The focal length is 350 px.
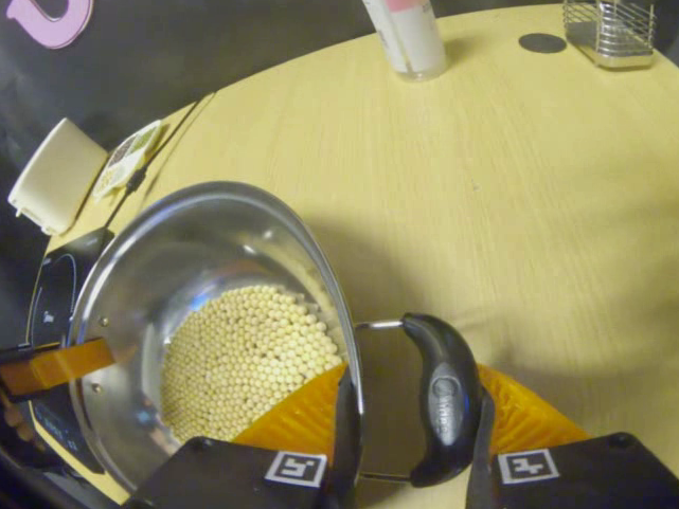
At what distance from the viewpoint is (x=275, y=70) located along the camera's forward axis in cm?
44.9

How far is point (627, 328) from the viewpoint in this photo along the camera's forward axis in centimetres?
13.3

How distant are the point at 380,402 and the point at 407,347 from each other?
0.04m

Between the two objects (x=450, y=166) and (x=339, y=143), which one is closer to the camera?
(x=450, y=166)

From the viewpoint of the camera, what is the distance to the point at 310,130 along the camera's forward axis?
32.7 centimetres

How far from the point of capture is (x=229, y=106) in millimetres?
449

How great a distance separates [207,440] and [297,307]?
153mm

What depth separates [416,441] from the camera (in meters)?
0.16

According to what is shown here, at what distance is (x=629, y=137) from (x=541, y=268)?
148 mm

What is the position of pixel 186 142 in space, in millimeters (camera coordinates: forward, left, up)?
(452, 238, 181)

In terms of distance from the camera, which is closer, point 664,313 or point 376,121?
point 664,313

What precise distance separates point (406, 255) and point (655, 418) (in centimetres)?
19.8

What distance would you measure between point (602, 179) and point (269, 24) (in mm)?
483

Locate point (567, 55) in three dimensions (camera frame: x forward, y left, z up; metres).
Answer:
(0.230, -0.222, 0.230)

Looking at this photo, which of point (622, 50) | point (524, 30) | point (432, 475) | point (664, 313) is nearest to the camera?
point (432, 475)

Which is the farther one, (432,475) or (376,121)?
(376,121)

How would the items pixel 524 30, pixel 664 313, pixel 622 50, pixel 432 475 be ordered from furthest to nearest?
pixel 524 30
pixel 622 50
pixel 664 313
pixel 432 475

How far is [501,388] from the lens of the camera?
4.25 inches

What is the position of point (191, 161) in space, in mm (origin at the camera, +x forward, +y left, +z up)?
(414, 206, 134)

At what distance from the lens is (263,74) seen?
46.0 cm

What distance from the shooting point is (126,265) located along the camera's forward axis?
0.831 feet

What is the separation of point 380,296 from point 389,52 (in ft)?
0.86

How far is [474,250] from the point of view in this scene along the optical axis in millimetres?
198
